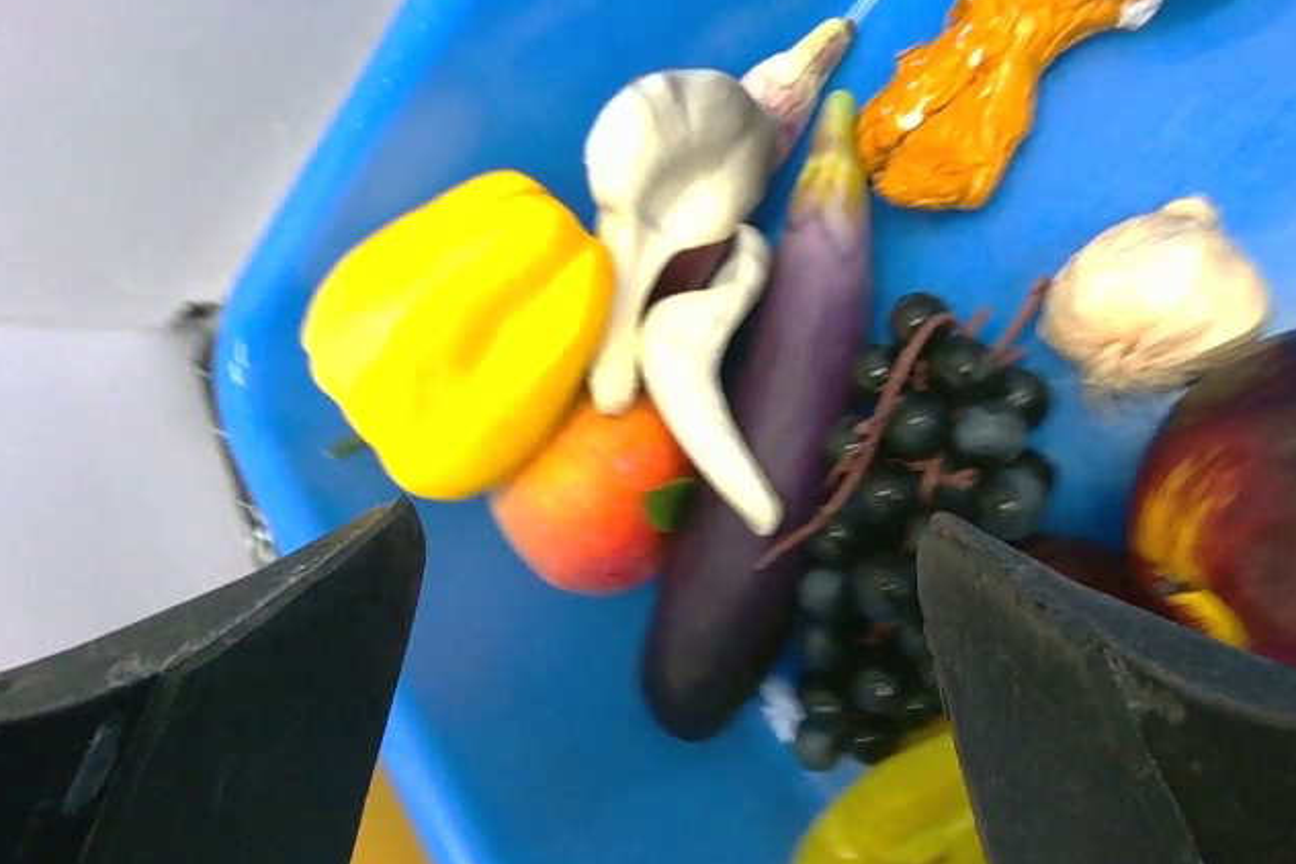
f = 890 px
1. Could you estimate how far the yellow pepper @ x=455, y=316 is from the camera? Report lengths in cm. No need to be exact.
It's about 24 cm away.
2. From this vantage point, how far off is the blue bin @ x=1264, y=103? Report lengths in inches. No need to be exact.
9 in, roughly.
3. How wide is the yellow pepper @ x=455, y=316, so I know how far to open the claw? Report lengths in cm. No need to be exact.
Around 9 cm, I'd say.
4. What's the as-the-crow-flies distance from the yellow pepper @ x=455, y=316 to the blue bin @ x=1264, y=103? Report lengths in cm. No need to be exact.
About 22 cm, straight-line.
